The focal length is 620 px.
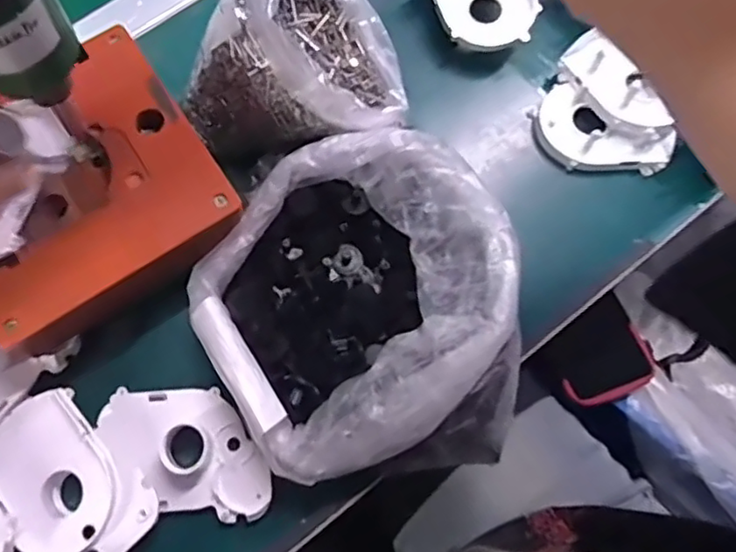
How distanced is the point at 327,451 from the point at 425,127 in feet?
0.778

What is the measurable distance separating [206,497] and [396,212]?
20.2 cm

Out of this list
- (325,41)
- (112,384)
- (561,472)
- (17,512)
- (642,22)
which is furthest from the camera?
(561,472)

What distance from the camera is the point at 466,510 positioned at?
0.530 metres

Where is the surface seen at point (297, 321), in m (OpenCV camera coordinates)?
(-0.044, 0.026, 0.376)

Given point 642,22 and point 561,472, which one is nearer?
point 642,22

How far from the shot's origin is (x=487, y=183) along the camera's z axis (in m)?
0.446

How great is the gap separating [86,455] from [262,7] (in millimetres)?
270

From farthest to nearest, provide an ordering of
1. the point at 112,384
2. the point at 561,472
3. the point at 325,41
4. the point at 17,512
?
the point at 561,472 > the point at 112,384 > the point at 325,41 > the point at 17,512

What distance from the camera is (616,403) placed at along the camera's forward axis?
582mm

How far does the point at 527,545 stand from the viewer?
0.417 meters

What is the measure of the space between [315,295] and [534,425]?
0.875 ft

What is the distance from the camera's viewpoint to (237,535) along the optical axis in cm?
36.1

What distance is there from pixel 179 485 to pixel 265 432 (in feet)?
0.235

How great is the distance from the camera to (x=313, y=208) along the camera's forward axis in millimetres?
400

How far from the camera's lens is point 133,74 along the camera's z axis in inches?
13.96

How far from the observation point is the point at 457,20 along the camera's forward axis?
1.419ft

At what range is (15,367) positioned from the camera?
0.349 m

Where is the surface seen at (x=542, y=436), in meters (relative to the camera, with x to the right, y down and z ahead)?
(0.137, 0.128, 0.558)

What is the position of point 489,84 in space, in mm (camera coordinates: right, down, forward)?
(87, -142, 462)

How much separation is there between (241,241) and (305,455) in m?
0.121

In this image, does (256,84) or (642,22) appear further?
(256,84)

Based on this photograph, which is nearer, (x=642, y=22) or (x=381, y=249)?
(x=642, y=22)
